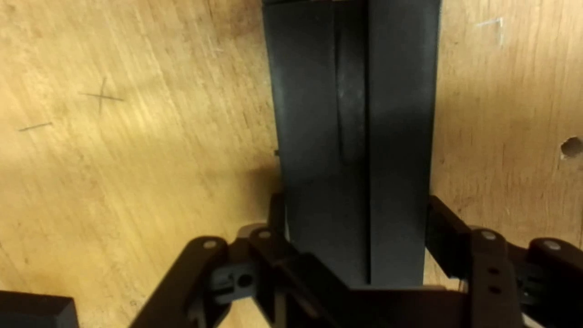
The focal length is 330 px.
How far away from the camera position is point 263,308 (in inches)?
4.52

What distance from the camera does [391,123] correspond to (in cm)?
13.8

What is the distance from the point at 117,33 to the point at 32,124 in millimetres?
63

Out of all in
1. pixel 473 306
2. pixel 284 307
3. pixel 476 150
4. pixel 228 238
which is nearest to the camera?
pixel 473 306

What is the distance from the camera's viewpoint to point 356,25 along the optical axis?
0.128 m

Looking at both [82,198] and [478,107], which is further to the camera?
[82,198]

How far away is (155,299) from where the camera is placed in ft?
0.283

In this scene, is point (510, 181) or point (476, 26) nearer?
point (476, 26)

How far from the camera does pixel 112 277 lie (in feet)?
0.631

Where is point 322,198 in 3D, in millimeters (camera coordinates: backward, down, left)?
(-153, 15, -14)

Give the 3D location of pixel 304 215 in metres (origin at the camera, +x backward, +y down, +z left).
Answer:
(-0.157, 0.023, -0.005)

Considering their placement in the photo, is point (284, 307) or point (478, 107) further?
point (478, 107)

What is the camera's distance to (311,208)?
155mm

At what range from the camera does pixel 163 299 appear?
0.087 meters

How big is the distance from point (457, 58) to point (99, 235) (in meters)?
0.196

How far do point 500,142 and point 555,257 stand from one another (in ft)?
0.200

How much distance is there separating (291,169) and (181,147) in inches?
2.16

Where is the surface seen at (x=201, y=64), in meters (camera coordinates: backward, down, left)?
(-0.145, -0.044, 0.040)

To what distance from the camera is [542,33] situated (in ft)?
0.439

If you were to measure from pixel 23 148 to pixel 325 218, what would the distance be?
0.494 ft

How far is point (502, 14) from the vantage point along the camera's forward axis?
13.2 centimetres

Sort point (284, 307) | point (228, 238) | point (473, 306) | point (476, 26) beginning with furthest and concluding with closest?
1. point (228, 238)
2. point (476, 26)
3. point (284, 307)
4. point (473, 306)

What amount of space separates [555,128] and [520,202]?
0.126ft
